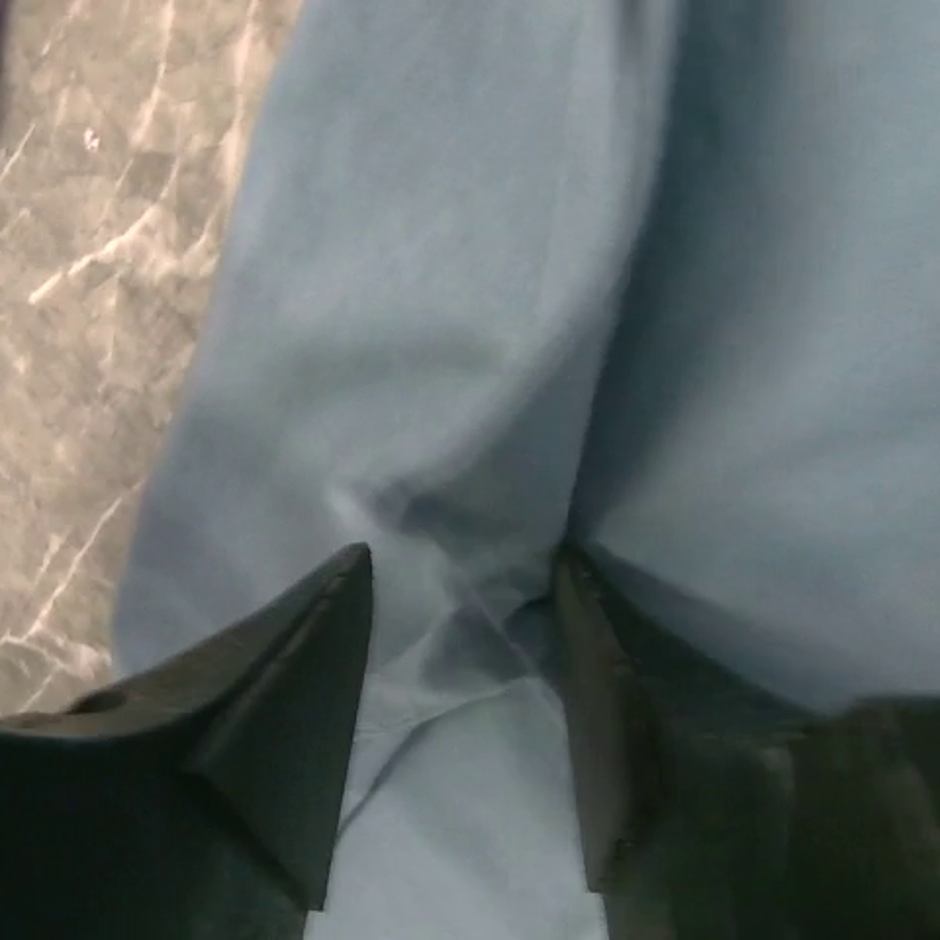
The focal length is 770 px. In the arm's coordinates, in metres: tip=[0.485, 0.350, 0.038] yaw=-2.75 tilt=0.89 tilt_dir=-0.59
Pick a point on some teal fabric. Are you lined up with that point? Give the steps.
Teal fabric: pixel (711, 292)
Where the gripper would land if lowered vertically: (489, 550)
Offset right in the image ≈ 0.043 m
Offset up in the image ≈ 0.051 m
Image right, in the arm's axes = (cos(yaw), sin(yaw)) = (cos(-2.75), sin(-2.75)) = (-0.924, -0.382)
Image up, in the arm's axes = (-sin(yaw), cos(yaw)) = (0.382, -0.924)
Move = offset right × image right + offset up × image up = 0.043 × (-0.924, -0.382) + 0.051 × (0.382, -0.924) = (-0.020, -0.064) m
New position = tip + move = (0.485, 0.350) + (-0.020, -0.064) = (0.465, 0.286) m
Distance to move = √((-0.020)² + (-0.064)²) = 0.067 m
Lined up (within 0.02 m)? 0.067 ≥ 0.02, so no
